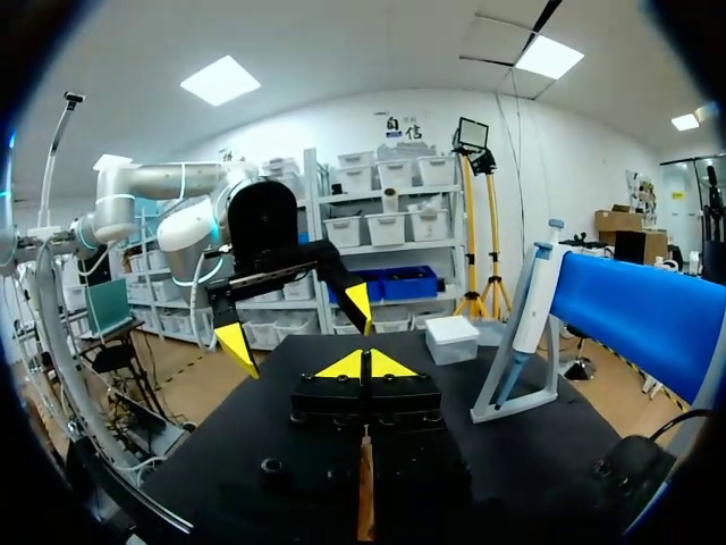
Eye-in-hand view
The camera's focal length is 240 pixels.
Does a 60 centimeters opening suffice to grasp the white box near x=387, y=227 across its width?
Yes.
